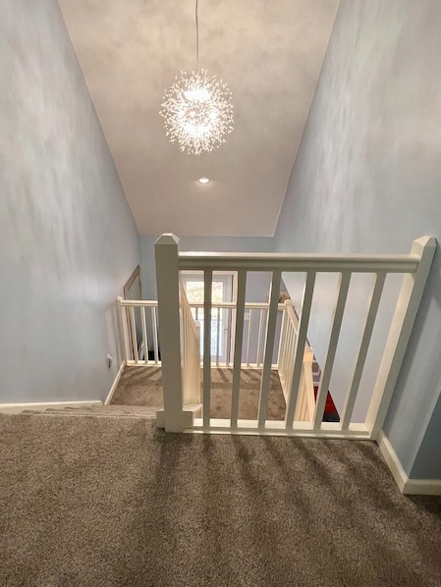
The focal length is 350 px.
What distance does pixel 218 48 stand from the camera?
3155 mm

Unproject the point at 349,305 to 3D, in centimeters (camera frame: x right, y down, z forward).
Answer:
(84, 10, 233)

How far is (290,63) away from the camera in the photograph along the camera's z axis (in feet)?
10.9

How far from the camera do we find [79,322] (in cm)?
308

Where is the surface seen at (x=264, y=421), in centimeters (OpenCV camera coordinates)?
(21, 64, 166)

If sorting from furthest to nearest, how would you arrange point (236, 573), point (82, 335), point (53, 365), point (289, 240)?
point (289, 240)
point (82, 335)
point (53, 365)
point (236, 573)

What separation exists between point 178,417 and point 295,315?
9.53 feet

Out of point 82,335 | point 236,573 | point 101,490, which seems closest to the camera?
point 236,573

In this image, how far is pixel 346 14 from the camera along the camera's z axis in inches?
106

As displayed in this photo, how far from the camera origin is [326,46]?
3159mm

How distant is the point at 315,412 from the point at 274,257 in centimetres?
83

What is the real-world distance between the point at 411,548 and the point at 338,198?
2236 mm

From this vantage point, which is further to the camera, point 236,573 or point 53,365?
point 53,365

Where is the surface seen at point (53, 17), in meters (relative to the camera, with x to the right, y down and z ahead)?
(-1.25, -2.03, 2.73)

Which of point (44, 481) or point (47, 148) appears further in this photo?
point (47, 148)

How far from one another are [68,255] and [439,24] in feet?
8.69

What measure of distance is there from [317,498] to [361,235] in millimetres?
1510

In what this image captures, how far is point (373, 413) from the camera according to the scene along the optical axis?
163 cm

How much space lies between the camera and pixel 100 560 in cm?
107

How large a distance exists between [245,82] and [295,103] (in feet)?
1.87

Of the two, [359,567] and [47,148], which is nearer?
[359,567]

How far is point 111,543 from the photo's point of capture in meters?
1.12

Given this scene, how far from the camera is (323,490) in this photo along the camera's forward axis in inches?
54.7
